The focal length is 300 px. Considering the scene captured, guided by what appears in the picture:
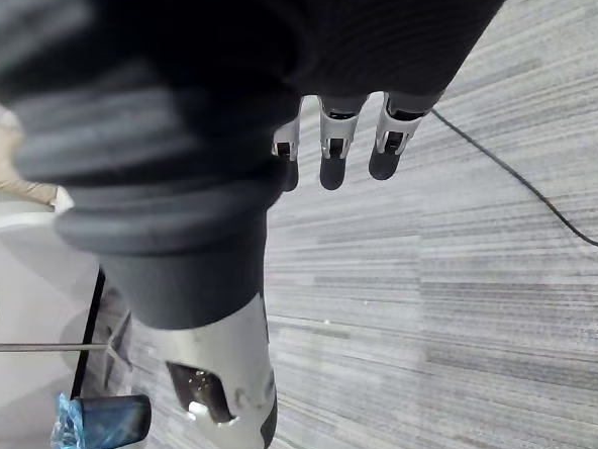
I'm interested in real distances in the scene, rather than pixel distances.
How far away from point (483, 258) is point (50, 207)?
6.356ft

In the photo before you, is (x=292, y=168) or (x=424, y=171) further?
(x=424, y=171)

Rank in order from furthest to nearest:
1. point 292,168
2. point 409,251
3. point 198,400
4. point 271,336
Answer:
point 271,336
point 409,251
point 292,168
point 198,400

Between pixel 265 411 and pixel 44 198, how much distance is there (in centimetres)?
195.4

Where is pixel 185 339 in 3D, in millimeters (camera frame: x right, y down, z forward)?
(-22, 22, 57)

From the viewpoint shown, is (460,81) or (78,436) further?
(78,436)

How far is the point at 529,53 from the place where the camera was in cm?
58.2

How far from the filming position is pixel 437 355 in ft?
1.790

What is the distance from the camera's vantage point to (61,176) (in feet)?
0.150

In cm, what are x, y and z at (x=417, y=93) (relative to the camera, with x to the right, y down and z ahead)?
(3.4, -3.8, 9.1)

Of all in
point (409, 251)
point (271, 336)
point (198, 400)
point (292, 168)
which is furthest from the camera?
point (271, 336)

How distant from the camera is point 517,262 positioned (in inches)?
19.95

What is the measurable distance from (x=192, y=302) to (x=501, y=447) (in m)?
0.611

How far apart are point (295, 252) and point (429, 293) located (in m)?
0.388

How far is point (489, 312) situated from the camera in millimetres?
513

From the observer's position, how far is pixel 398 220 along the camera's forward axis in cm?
67.0

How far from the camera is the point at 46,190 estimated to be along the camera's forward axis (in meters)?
1.534

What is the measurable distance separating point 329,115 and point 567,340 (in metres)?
0.531

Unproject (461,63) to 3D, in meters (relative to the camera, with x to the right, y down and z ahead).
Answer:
(0.043, -0.043, 0.084)

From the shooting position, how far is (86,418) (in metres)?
1.016

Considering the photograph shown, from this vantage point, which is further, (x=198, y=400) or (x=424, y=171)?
(x=424, y=171)

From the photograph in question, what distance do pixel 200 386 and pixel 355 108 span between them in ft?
0.365

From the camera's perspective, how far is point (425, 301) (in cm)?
58.5
